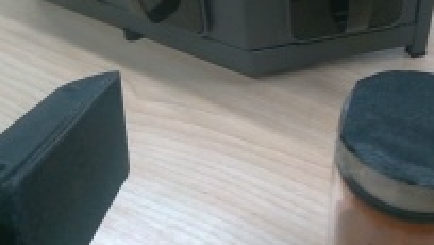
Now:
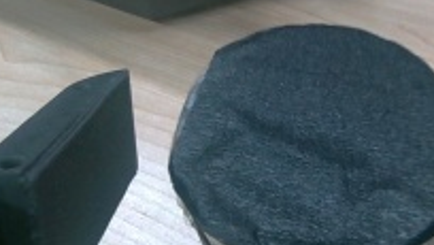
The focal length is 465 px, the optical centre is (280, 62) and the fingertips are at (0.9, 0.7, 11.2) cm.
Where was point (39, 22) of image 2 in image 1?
[160, 73]
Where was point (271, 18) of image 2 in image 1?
[342, 80]
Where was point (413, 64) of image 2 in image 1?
out of view
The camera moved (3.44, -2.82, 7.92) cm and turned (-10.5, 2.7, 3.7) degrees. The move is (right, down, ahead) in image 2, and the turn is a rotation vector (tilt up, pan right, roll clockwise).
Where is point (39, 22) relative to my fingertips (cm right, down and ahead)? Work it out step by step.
Same point in image 1: (160, 73)
Lens distortion: small
Without the rotation = (160, 73) rotated by (10.5, -2.7, -3.7) degrees = (133, -5)
Disparity in x = 133 - 39 = 94 px
Pixels from centre = 133 - 280 = -147 px
Depth = (focal length * move right - pixels from centre * move ahead) / disparity = (465 * 3.44 - (-147) * 7.92) / 94 = (1599.6 - (-1164.24)) / 94 = 2763.84 / 94 = 29.4 cm
Right of the camera = (x - centre x) * depth / focal length = (39 - 280) * 29.4 / 465 = -15.2 cm
Down from the camera = (y - centre y) * depth / focal length = (22 - 62) * 29.4 / 465 = -2.5 cm
From the fingertips = (right, down, depth) - fingertips = (-15.2, -2.5, 29.4) - (0.9, 0.7, 11.2) = (-16.1, -3.2, 18.2) cm
Between the fingers? no
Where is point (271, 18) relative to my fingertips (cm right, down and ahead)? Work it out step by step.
Same point in image 1: (342, 80)
Lens distortion: small
Without the rotation = (342, 80) rotated by (10.5, -2.7, -3.7) degrees = (319, -9)
Disparity in x = 319 - 271 = 48 px
Pixels from centre = 319 - 280 = 39 px
Depth = (focal length * move right - pixels from centre * move ahead) / disparity = (465 * 3.44 - 39 * 7.92) / 48 = (1599.6 - 308.88) / 48 = 1290.72 / 48 = 26.9 cm
Right of the camera = (x - centre x) * depth / focal length = (271 - 280) * 26.9 / 465 = -0.5 cm
Down from the camera = (y - centre y) * depth / focal length = (18 - 62) * 26.9 / 465 = -2.5 cm
From the fingertips = (right, down, depth) - fingertips = (-0.5, -2.5, 26.9) - (0.9, 0.7, 11.2) = (-1.4, -3.2, 15.7) cm
Between the fingers? no
